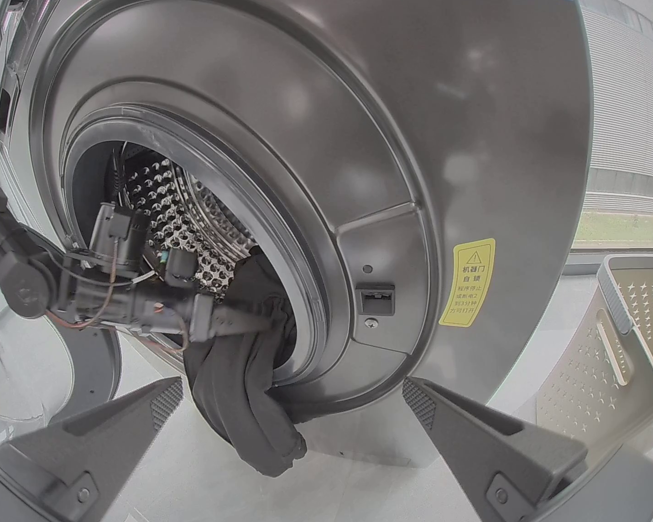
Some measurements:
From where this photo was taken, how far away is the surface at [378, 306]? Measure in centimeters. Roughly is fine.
Roughly 14 cm from the viewpoint.
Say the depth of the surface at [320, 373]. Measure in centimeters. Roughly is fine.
Close to 21 cm.
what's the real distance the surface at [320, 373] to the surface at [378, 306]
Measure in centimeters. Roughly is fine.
11 cm
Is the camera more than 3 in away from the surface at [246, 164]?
yes
